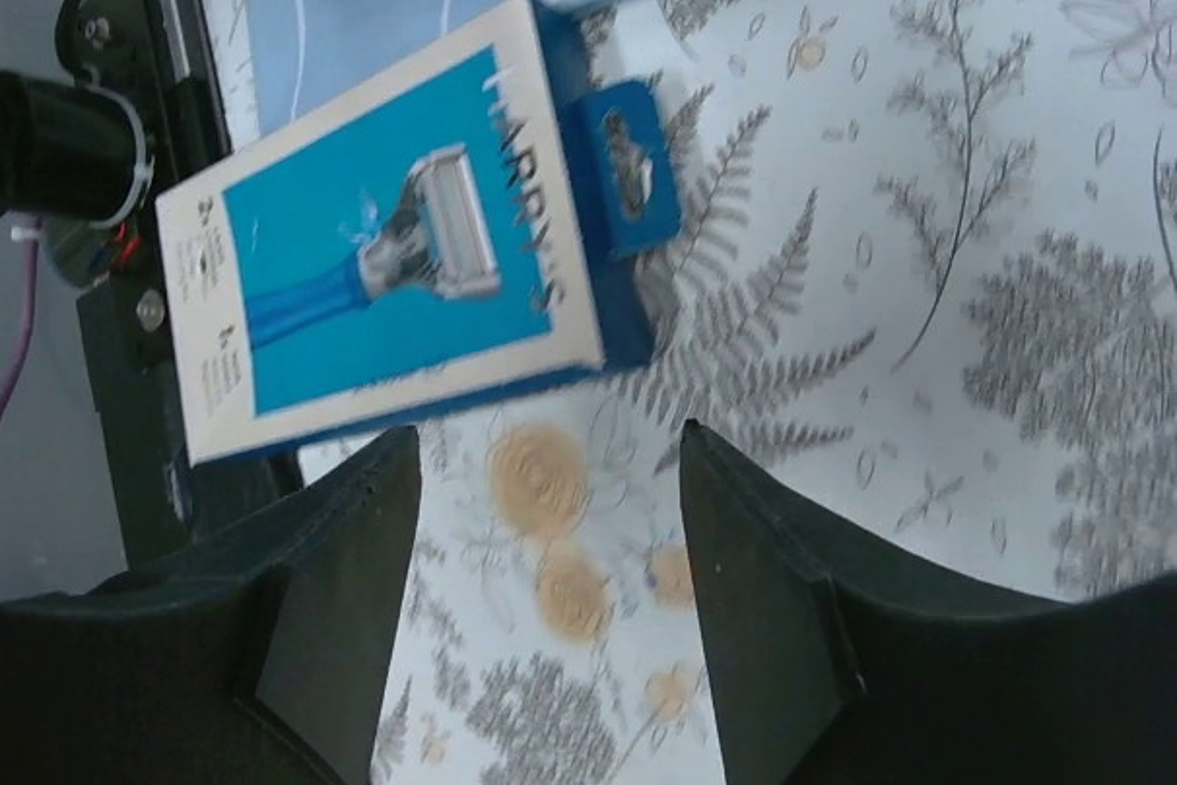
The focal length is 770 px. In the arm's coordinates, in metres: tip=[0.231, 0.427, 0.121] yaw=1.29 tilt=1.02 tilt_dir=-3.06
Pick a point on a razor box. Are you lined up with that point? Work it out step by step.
Razor box: pixel (414, 253)
Where the gripper would land if it went straight down: (709, 421)
Gap right in the image ≈ -0.086 m
Gap up in the image ≈ 0.052 m
Image right, in the arm's axes = (cos(yaw), sin(yaw)) = (cos(1.29), sin(1.29)) = (0.277, 0.961)
Image up, in the arm's axes = (-sin(yaw), cos(yaw)) = (-0.961, 0.277)
Move = gap right * image right + gap up * image up = -0.086 * (0.277, 0.961) + 0.052 * (-0.961, 0.277) = (-0.074, -0.068) m
Target = tip + move = (0.231, 0.427) + (-0.074, -0.068) = (0.157, 0.359) m
Length of the move = sqrt((-0.074)^2 + (-0.068)^2) = 0.100 m
Lined up (within 0.02 m)? 0.100 >= 0.02, so no
